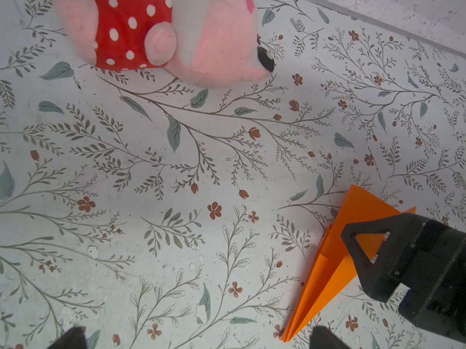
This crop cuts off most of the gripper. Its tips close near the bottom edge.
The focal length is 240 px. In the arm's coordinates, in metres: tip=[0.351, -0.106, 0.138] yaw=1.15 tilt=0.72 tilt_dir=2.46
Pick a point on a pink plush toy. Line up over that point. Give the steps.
Pink plush toy: at (127, 34)
Going straight down, the gripper lands at: (165, 298)
Error right in the image ~ -0.044 m
Error up in the image ~ 0.211 m
Image right, in the arm's axes = (cos(yaw), sin(yaw)) = (cos(1.15), sin(1.15)) = (0.408, 0.913)
Image up, in the arm's axes = (-sin(yaw), cos(yaw)) = (-0.913, 0.408)
Move = error right * image right + error up * image up = -0.044 * (0.408, 0.913) + 0.211 * (-0.913, 0.408) = (-0.211, 0.046) m
Target = tip + move = (0.351, -0.106) + (-0.211, 0.046) = (0.140, -0.060) m
Length of the move = sqrt((-0.211)**2 + 0.046**2) = 0.216 m
Lined up before moving (within 0.02 m)? 0.216 >= 0.02, so no
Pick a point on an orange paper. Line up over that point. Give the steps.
Orange paper: at (333, 270)
Going straight down, the gripper lands at: (165, 298)
Error right in the image ~ 0.176 m
Error up in the image ~ 0.022 m
Image right, in the arm's axes = (cos(yaw), sin(yaw)) = (cos(1.15), sin(1.15)) = (0.408, 0.913)
Image up, in the arm's axes = (-sin(yaw), cos(yaw)) = (-0.913, 0.408)
Move = error right * image right + error up * image up = 0.176 * (0.408, 0.913) + 0.022 * (-0.913, 0.408) = (0.052, 0.170) m
Target = tip + move = (0.351, -0.106) + (0.052, 0.170) = (0.403, 0.064) m
Length of the move = sqrt(0.052**2 + 0.170**2) = 0.178 m
Lined up before moving (within 0.02 m)? 0.178 >= 0.02, so no
